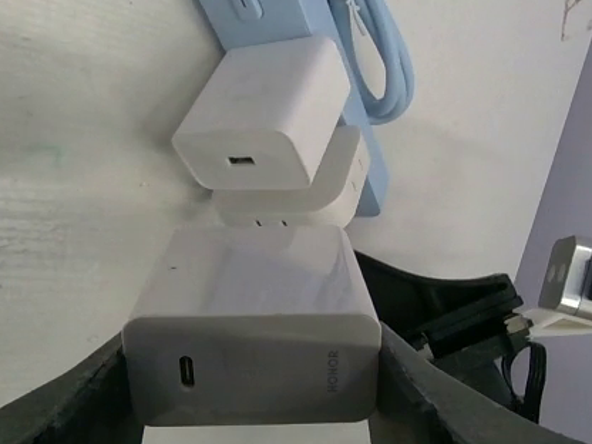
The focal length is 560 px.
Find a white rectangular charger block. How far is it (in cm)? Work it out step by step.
Location: (255, 305)
Endpoints: (124, 327), (378, 323)
Size in the image = √((378 - 124)² + (327 - 323)²) = 254 px
Real size ≈ 5.3 cm
Depth = focal length · real size / size in the image = 560 · 5.3 / 254 = 11.7 cm
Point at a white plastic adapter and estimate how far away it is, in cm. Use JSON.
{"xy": [318, 184], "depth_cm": 22.9}
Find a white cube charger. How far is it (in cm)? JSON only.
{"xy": [261, 121], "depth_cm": 19.8}
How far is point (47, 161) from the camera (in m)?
0.21
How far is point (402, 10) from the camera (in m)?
0.34
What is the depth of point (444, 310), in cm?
28.3
